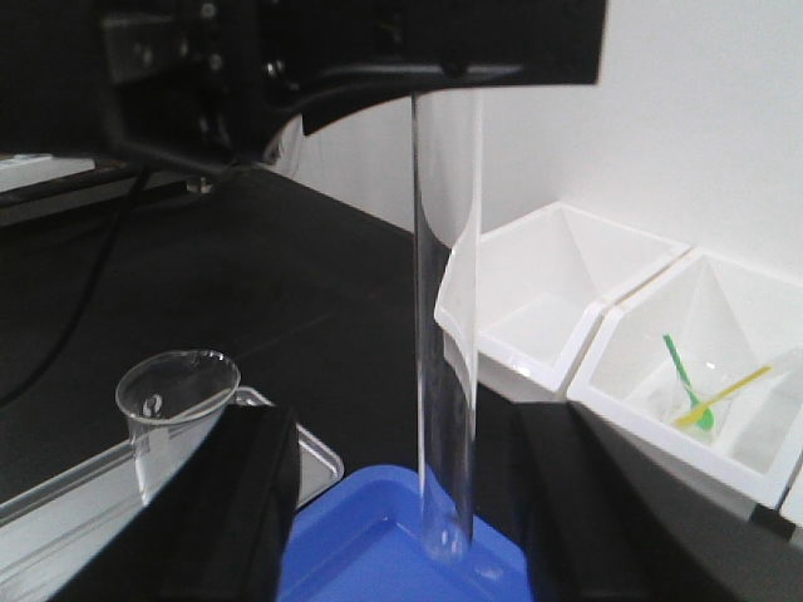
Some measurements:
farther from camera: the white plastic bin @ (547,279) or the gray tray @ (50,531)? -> The white plastic bin is further.
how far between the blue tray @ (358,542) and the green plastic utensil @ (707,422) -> Approximately 311 millimeters.
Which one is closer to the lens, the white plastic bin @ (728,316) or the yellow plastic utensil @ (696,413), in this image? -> The yellow plastic utensil is the nearer one.
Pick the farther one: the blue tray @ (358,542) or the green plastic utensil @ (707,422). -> Probably the green plastic utensil.
